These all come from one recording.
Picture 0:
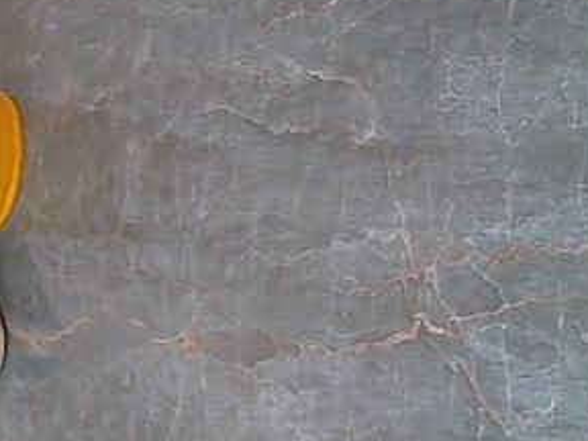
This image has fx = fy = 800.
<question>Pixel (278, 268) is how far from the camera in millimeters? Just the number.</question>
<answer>308</answer>
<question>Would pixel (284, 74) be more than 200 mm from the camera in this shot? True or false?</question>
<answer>True.</answer>
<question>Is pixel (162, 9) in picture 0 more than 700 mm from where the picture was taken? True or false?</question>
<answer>False.</answer>
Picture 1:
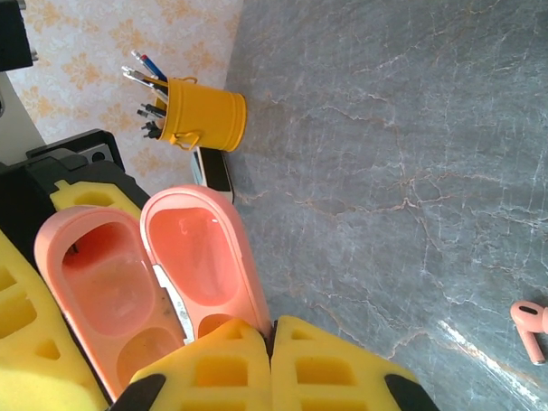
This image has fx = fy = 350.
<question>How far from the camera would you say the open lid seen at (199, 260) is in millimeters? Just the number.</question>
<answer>83</answer>
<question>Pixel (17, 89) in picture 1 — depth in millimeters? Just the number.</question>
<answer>553</answer>
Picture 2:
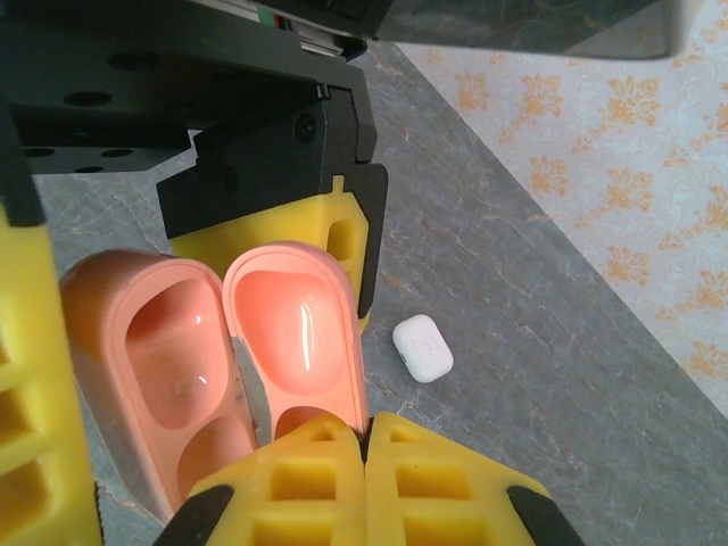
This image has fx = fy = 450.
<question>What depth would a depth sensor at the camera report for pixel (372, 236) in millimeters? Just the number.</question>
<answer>118</answer>
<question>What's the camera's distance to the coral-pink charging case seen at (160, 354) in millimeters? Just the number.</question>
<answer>78</answer>
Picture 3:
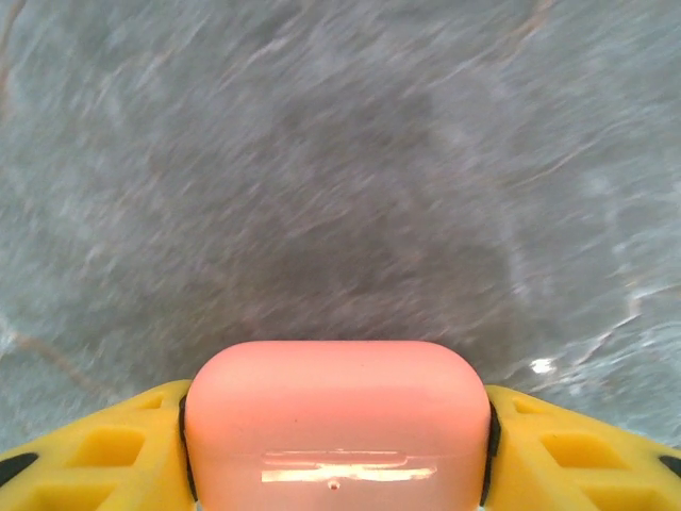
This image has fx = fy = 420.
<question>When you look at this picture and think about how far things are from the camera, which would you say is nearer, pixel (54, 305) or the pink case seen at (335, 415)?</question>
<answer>pink case seen at (335, 415)</answer>
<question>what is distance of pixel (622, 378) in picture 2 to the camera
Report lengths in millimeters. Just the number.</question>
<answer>497</answer>
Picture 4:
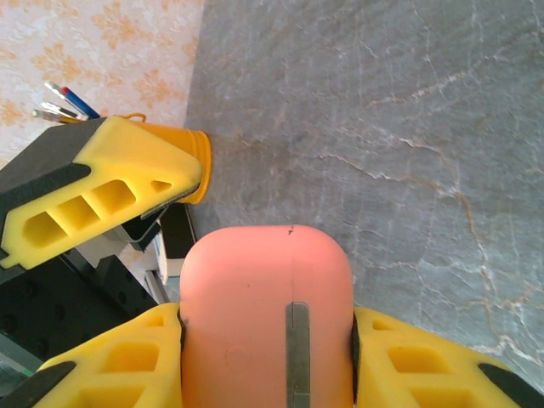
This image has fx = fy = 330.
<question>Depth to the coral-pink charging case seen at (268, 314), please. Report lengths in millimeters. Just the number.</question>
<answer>75</answer>
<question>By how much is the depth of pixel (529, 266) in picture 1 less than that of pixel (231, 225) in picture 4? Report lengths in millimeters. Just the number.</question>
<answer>144</answer>
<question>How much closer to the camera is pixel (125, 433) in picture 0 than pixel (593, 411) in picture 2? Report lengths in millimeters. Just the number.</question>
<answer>88</answer>
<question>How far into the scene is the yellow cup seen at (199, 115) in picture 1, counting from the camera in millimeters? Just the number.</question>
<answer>492</answer>
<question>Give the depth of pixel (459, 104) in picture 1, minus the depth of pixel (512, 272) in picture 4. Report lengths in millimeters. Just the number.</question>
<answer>103</answer>
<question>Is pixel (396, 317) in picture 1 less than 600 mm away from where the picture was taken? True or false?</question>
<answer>True.</answer>
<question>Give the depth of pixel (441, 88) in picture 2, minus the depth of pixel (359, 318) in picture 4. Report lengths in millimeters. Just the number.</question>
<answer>512</answer>
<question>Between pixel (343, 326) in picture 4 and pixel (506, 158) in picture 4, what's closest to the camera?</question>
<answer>pixel (343, 326) in picture 4</answer>
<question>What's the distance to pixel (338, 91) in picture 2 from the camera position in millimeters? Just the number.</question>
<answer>99</answer>
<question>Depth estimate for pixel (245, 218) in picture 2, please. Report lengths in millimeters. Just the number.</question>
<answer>117</answer>
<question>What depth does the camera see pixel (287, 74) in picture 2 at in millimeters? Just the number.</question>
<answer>86</answer>
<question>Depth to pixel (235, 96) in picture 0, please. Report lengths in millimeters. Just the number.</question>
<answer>337</answer>
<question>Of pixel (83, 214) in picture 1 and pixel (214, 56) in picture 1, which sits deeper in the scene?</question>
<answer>pixel (214, 56) in picture 1</answer>
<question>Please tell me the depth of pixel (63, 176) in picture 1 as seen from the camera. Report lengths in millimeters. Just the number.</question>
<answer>125</answer>
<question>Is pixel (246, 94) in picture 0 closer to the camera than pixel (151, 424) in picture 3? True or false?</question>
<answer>False.</answer>
